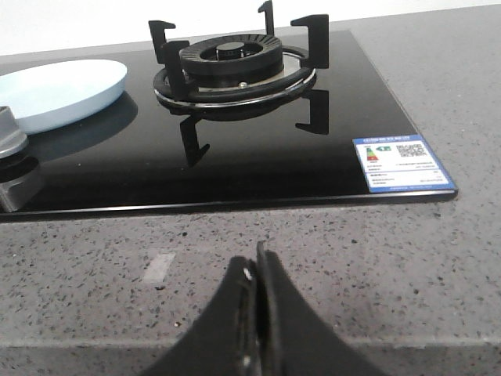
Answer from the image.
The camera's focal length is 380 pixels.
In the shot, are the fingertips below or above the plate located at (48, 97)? below
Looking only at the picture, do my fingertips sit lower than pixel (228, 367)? no
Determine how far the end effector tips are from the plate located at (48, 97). 40.5 cm
